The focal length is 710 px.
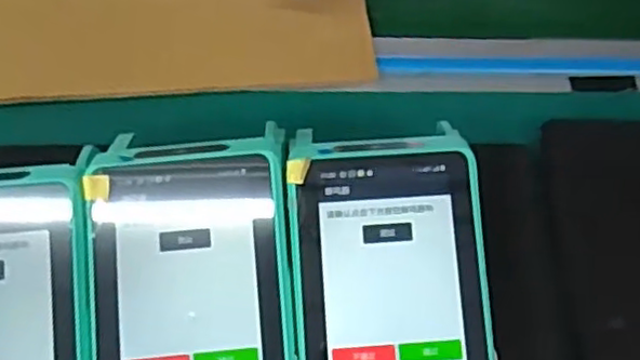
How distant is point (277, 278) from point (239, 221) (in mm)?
27

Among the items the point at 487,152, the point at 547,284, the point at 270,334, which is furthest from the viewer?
the point at 487,152

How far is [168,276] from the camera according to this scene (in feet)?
0.902

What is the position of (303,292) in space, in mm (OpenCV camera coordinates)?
(-6, 43, 272)

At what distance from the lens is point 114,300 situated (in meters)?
0.273

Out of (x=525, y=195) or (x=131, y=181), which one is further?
(x=525, y=195)

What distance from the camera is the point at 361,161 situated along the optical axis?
28.6cm

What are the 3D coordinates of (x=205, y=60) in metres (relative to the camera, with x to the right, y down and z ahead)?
(-0.062, -0.066, 0.409)

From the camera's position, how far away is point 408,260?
27.6 centimetres

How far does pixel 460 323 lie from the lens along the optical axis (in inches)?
10.55

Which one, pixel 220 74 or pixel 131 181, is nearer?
pixel 131 181

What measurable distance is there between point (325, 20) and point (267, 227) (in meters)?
0.182

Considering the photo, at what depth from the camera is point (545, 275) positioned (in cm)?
32.0

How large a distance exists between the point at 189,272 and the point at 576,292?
6.88 inches

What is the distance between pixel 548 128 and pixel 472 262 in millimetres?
129

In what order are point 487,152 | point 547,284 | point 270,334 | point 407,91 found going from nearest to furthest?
point 270,334, point 547,284, point 487,152, point 407,91

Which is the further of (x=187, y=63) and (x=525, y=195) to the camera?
(x=187, y=63)

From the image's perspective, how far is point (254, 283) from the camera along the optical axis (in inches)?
10.71

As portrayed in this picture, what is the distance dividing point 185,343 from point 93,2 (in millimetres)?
242

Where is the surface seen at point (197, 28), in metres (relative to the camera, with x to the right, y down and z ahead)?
(-0.069, -0.085, 0.421)

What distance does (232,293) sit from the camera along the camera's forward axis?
27.1 centimetres

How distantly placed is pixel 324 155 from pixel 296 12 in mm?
163

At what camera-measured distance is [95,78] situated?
400 millimetres
